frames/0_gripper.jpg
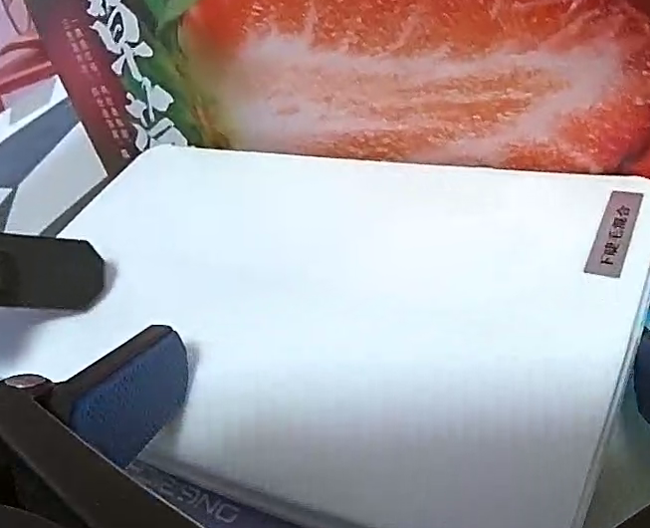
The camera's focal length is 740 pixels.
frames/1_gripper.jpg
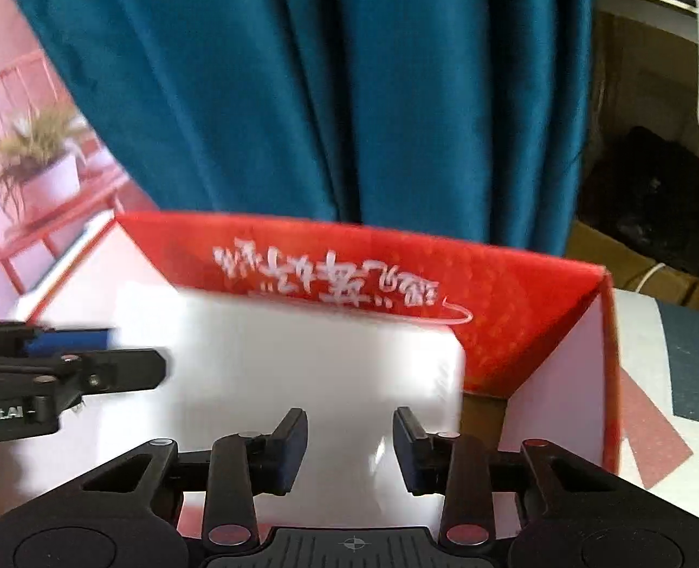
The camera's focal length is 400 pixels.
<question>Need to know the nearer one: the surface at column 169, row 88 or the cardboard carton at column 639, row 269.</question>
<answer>The surface at column 169, row 88</answer>
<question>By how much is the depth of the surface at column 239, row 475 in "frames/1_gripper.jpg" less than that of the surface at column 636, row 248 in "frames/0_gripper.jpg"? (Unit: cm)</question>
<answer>8.1 centimeters</answer>
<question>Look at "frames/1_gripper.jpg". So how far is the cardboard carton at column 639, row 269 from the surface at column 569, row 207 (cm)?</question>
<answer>24.7 centimeters</answer>
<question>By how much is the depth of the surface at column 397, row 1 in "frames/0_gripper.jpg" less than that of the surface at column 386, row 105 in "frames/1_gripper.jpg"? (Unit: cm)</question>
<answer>10.7 centimeters</answer>
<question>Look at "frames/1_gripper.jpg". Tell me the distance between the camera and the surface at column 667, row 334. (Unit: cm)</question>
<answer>25.6 centimeters</answer>
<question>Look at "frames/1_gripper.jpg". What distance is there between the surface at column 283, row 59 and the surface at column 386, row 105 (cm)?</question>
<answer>8.5 centimeters</answer>
